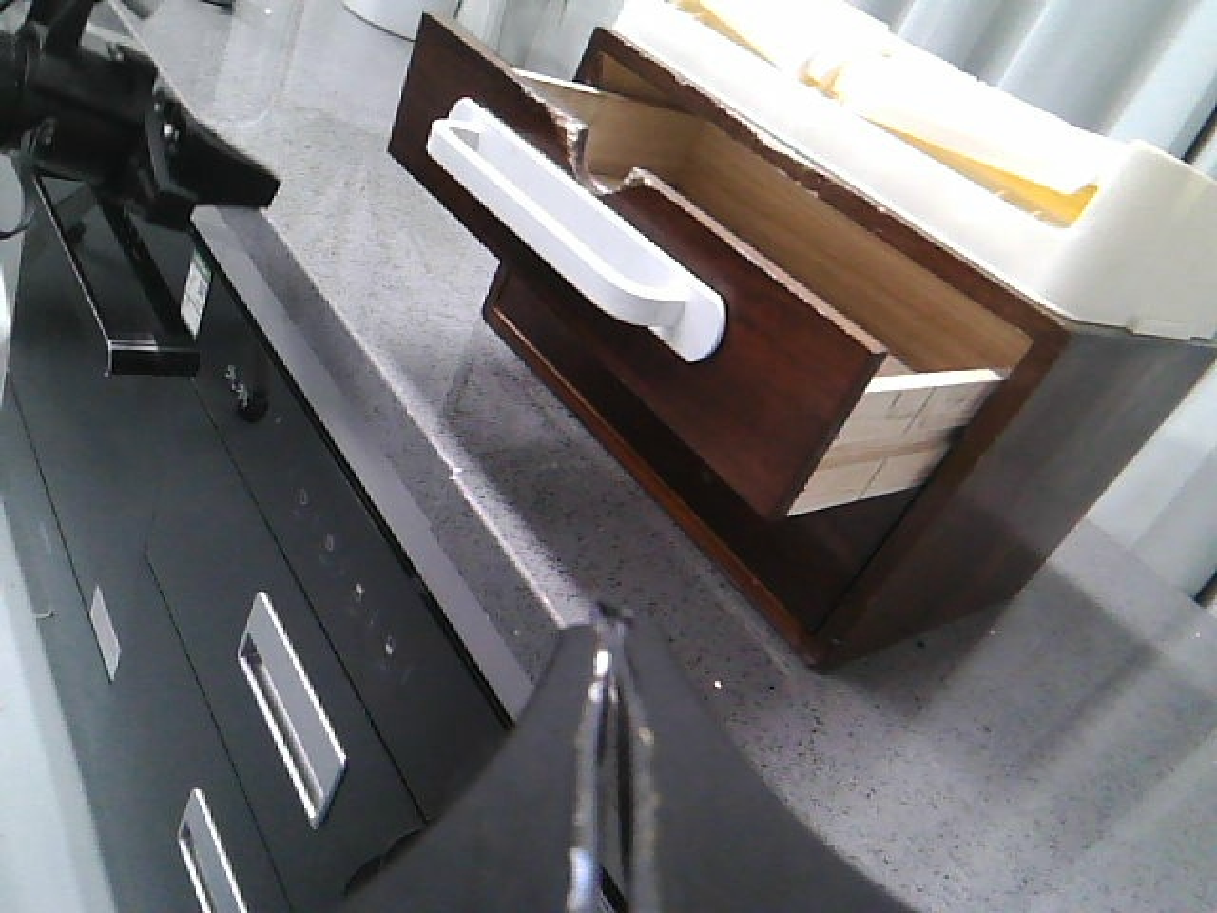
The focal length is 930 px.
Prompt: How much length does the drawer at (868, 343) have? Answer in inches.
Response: 13.1 inches

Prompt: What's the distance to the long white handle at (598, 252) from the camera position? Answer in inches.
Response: 15.8 inches

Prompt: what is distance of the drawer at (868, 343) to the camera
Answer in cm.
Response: 31.7 centimetres

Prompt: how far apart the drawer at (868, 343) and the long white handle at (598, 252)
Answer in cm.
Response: 13.5 centimetres

